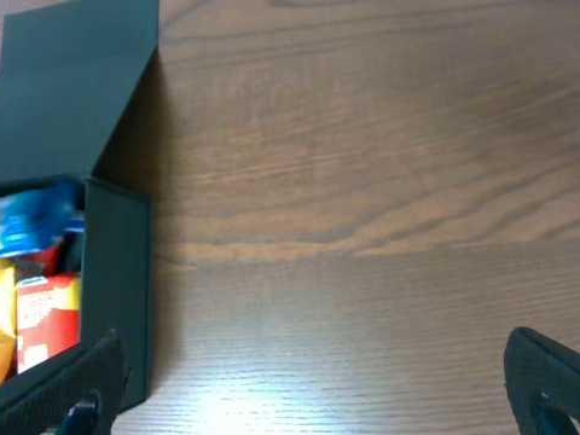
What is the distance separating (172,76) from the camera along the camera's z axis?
397 mm

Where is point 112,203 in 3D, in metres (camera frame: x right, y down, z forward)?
(-0.143, -0.011, 0.325)

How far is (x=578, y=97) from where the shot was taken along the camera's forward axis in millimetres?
295

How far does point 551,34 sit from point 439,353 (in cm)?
27.4

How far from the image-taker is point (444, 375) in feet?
0.94

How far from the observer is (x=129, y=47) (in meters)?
0.41

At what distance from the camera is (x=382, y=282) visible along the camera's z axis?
0.31m

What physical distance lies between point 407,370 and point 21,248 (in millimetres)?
319

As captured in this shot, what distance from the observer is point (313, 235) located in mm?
332

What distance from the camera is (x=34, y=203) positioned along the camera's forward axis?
1.062ft

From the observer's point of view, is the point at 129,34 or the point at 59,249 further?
the point at 129,34

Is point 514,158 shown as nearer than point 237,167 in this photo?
Yes

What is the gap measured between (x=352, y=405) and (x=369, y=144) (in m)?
0.21

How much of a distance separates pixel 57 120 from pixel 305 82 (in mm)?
227

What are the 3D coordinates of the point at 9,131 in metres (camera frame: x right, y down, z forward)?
(-0.258, -0.080, 0.371)

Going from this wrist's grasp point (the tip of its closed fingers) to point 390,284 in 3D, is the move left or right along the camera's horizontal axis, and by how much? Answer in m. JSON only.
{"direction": "right", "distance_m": 0.076}

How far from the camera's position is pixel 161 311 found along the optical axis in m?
0.36

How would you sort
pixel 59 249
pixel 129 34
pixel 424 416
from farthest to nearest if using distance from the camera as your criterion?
pixel 129 34
pixel 59 249
pixel 424 416

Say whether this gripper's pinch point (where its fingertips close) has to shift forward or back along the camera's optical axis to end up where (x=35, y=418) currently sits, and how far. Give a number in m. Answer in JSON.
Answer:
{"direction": "back", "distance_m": 0.022}

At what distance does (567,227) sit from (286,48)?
11.12 inches

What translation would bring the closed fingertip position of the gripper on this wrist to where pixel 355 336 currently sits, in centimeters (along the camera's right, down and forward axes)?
(4.8, 6.0, 21.5)

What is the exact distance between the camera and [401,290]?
30.6cm

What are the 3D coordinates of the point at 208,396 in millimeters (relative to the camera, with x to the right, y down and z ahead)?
(-68, 151, 333)

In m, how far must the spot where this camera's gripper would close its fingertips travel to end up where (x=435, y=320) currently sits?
0.23

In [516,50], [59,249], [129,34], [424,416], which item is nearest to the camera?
[424,416]

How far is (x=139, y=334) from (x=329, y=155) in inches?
8.84

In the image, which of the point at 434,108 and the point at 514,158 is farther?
the point at 434,108
